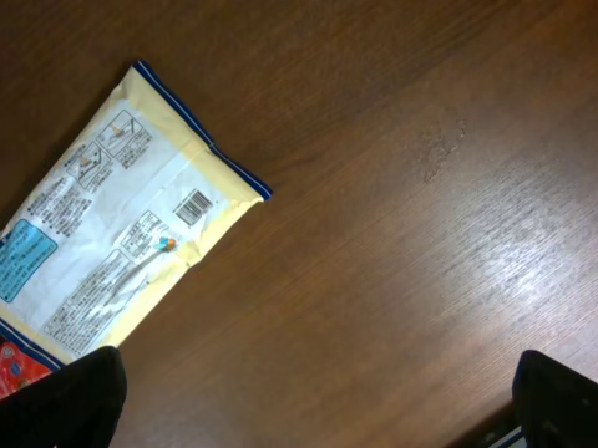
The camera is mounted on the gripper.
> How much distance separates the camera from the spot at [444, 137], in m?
Roughly 0.332 m.
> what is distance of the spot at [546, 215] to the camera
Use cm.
Somewhere near 34.9 cm.
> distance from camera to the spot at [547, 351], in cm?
It's 37.8 cm away.
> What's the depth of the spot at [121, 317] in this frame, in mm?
327 mm.
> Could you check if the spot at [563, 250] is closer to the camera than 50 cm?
Yes.
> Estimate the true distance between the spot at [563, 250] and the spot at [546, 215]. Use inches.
My estimate is 1.5 in.
